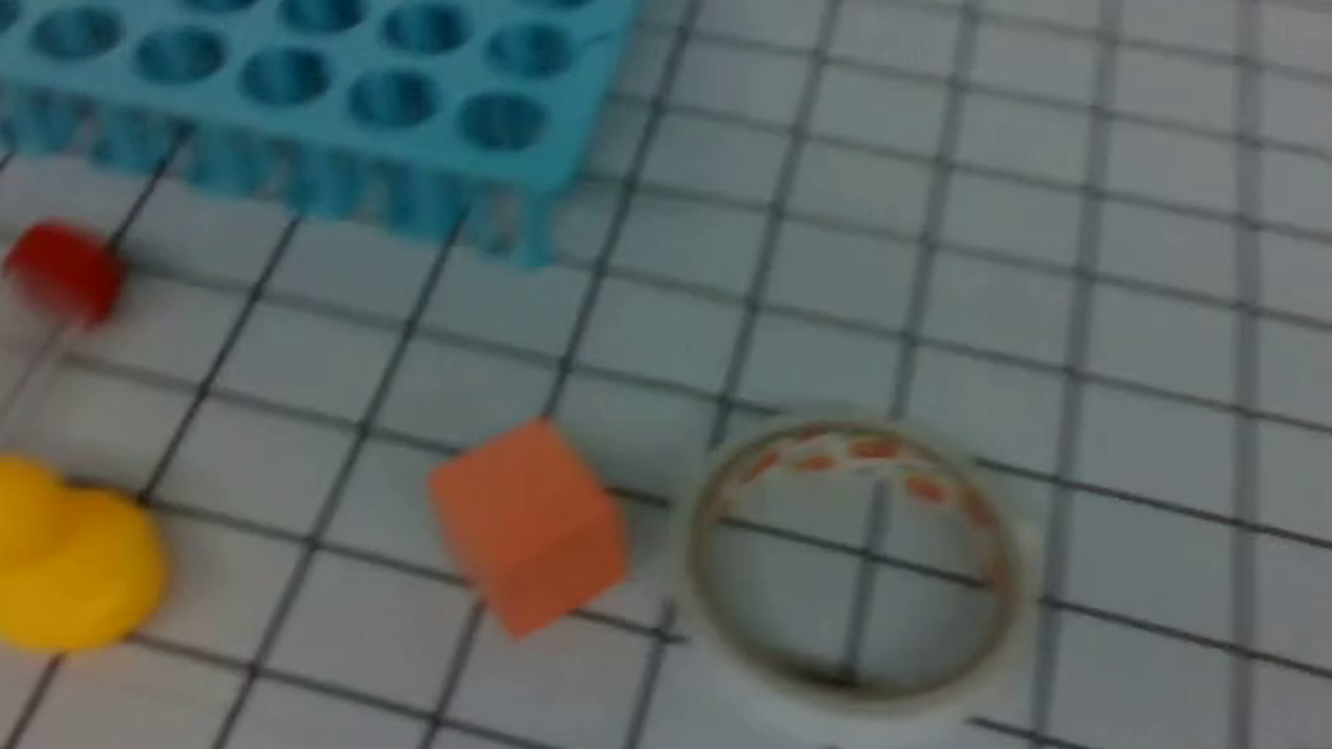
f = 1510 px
A gripper closing on the orange cube needs an opening of about 1.6in.
Width-wise, the red cap comes in at 1.3in.
Between the red cap and the yellow duck, the nearer to the camera turns out to be the yellow duck.
